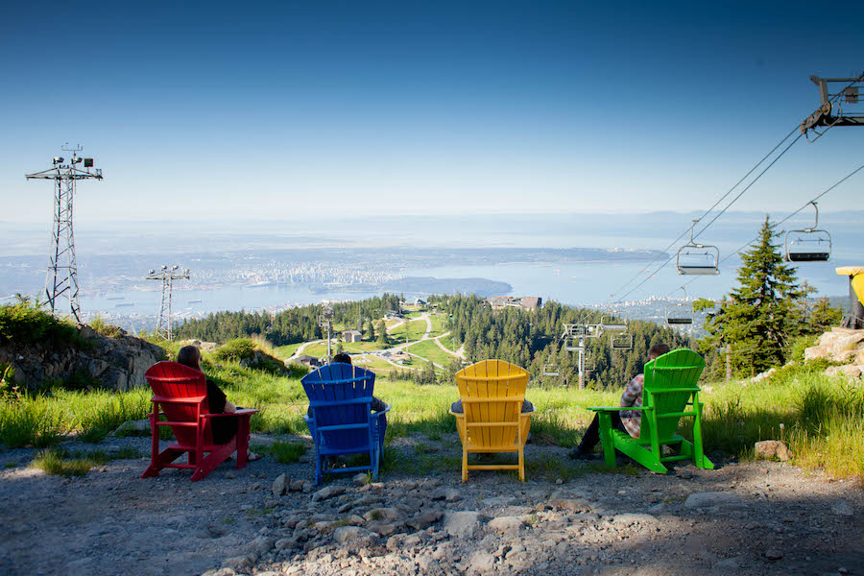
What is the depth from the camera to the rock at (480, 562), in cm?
298.4
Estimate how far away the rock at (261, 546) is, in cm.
325.3
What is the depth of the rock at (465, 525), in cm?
354.5
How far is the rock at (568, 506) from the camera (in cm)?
391.6
